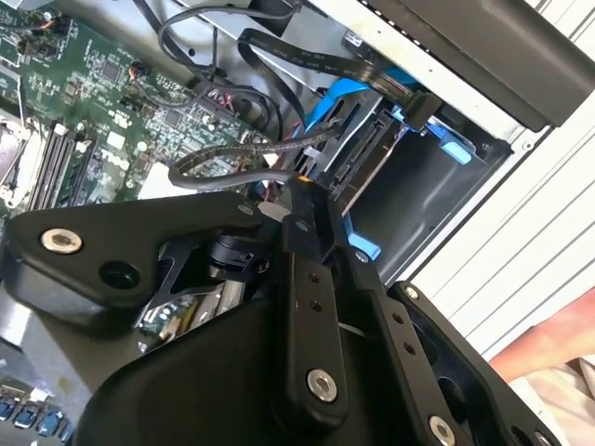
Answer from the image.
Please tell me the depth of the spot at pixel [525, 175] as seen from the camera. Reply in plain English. 35.1 cm or so.
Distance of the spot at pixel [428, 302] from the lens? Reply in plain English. Roughly 11.6 cm from the viewpoint.
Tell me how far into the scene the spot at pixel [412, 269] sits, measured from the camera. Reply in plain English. Approximately 21.1 cm.
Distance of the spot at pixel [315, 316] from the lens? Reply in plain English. It's 8.1 cm away.
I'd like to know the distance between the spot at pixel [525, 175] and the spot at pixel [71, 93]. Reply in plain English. They're about 41.8 cm apart.
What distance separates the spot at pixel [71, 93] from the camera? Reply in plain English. Around 30.9 cm.
